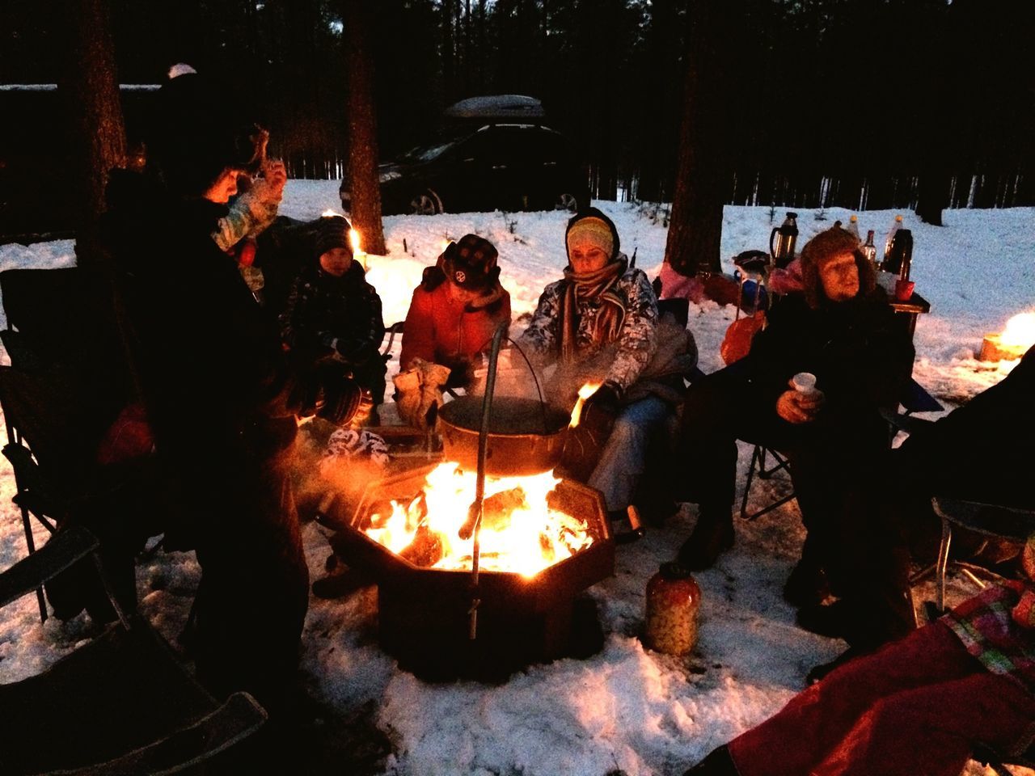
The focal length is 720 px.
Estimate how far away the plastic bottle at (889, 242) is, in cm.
492.6
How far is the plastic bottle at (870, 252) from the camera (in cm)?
483.2
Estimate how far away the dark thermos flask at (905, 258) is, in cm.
484.8
